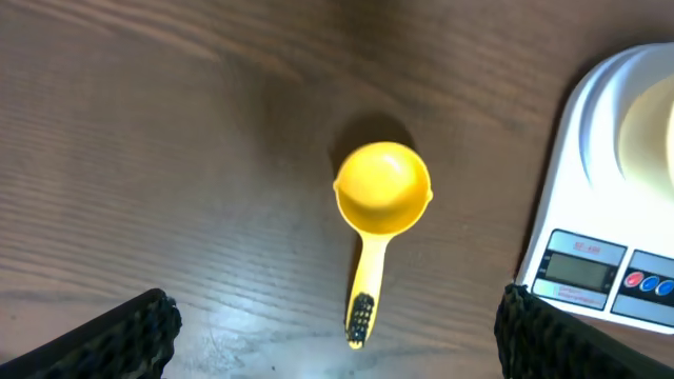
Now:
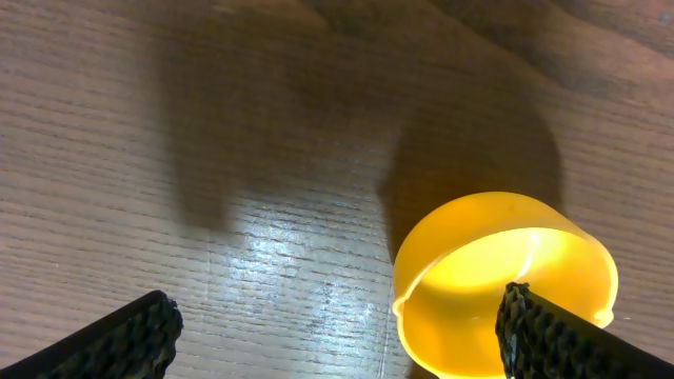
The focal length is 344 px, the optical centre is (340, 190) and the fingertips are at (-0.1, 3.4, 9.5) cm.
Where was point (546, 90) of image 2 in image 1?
[401, 108]
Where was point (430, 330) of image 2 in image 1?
[357, 217]
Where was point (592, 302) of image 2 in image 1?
[424, 190]
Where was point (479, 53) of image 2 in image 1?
[371, 93]
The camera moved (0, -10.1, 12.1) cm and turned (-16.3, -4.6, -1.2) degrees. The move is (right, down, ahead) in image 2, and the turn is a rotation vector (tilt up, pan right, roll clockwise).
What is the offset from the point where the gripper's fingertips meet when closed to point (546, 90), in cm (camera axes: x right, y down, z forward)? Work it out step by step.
Same point in image 1: (401, 108)
Lens distortion: small
Corrected for the turn = (401, 108) rotated by (16.3, 4.6, 1.2) degrees = (442, -7)
Disparity in x = 442 - 546 = -104 px
Pixels from centre = 442 - 340 = 102 px
Depth = (focal length · move right - pixels from centre · move ahead) / disparity = (344 · 0 - 102 · 12.1) / (-104) = (0 - 1234.2) / (-104) = -1234.2 / (-104) = 11.9 cm
Right of the camera = (x - centre x) · depth / focal length = (546 - 340) · 11.9 / 344 = 7.1 cm
Down from the camera = (y - centre y) · depth / focal length = (90 - 190) · 11.9 / 344 = -3.5 cm
Offset = (right, down, depth) - fingertips = (7.1, -3.5, 11.9) - (-0.1, 3.4, 9.5) = (7.2, -6.9, 2.4) cm
Between the fingers? no
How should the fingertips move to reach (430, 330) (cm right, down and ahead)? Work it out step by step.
Same point in image 1: (357, 217)
Lens distortion: small
Corrected for the turn = (357, 217) rotated by (16.3, 4.6, 1.2) degrees = (386, 119)
Disparity in y = 119 - 330 = -211 px
Pixels from centre = 119 - 190 = -71 px
Depth = (focal length · move down - pixels from centre · move ahead) / disparity = (344 · (-10.1) - (-71) · 12.1) / (-211) = (-3474.4 - (-859.1)) / (-211) = -2615.3 / (-211) = 12.4 cm
Right of the camera = (x - centre x) · depth / focal length = (430 - 340) · 12.4 / 344 = 3.2 cm
Down from the camera = (y - centre y) · depth / focal length = (330 - 190) · 12.4 / 344 = 5.0 cm
Offset = (right, down, depth) - fingertips = (3.2, 5.0, 12.4) - (-0.1, 3.4, 9.5) = (3.3, 1.6, 2.9) cm
Between the fingers? no
